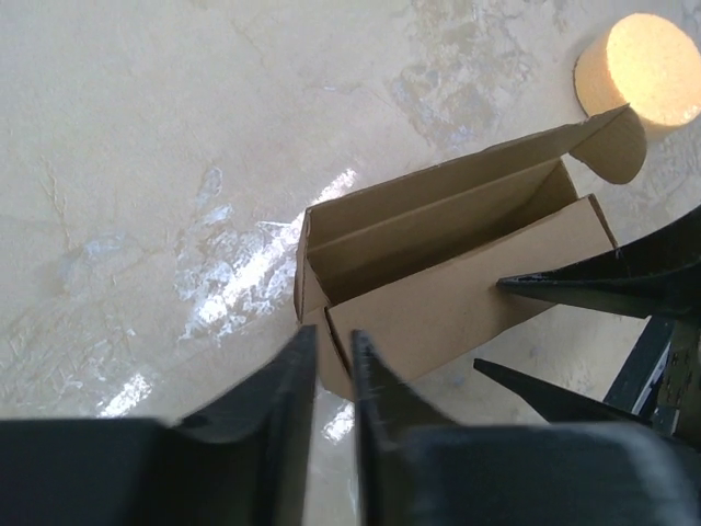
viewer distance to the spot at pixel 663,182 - 0.39 m
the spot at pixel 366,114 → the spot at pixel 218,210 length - 0.13 m
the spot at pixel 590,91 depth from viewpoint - 0.37 m
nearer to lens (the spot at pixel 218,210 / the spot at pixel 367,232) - the spot at pixel 367,232
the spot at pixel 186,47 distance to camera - 0.30 m
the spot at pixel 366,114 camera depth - 0.33 m
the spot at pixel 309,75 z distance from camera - 0.32 m
